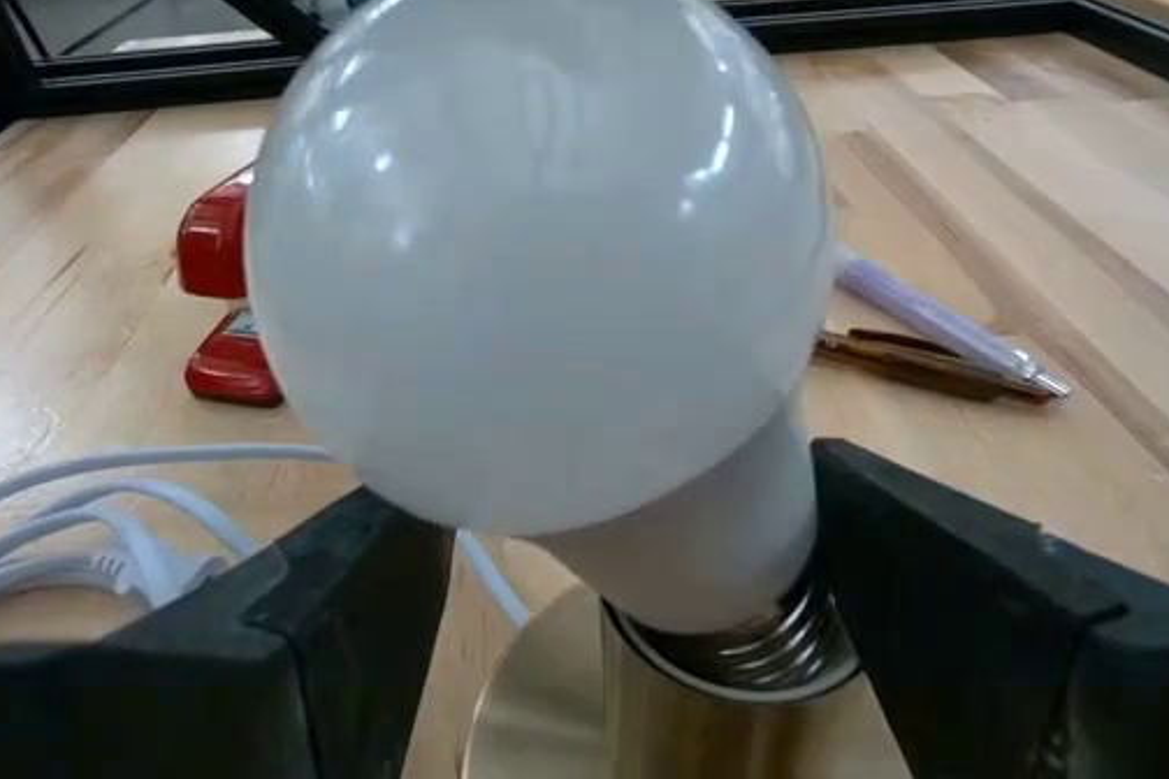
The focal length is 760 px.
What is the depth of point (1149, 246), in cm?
30.1
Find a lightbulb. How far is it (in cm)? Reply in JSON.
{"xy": [546, 270], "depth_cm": 5.6}
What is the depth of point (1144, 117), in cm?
39.9
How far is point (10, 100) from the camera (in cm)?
51.2
